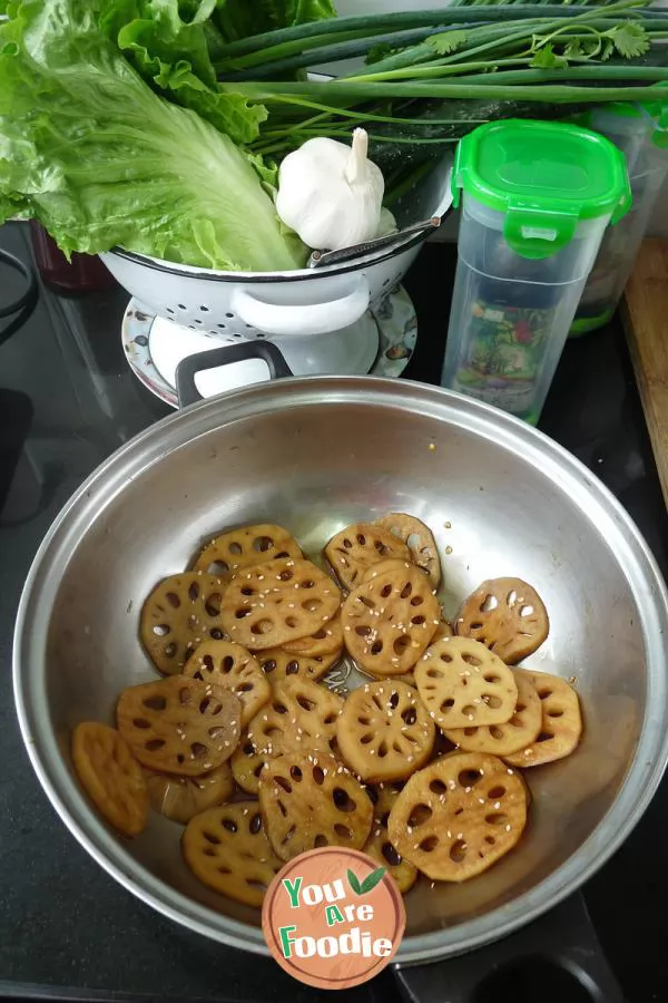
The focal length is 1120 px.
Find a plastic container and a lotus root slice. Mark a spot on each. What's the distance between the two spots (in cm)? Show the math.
Plastic container: at (526, 252), depth ≈ 64.3 cm
Lotus root slice: at (459, 816), depth ≈ 59.8 cm
Difference across the image ≈ 31.3 cm
Depth difference = 64.3 - 59.8 = 4.5 cm
Total distance = √(difference across the image² + depth difference²) = √(31.3² + 4.5²) = 31.6 cm
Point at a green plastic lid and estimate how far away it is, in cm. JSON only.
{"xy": [541, 179], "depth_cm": 63.2}
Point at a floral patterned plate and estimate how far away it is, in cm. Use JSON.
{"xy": [384, 363], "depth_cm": 77.3}
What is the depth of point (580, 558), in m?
0.664
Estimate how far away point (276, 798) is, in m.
0.603
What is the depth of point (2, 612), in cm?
67.3
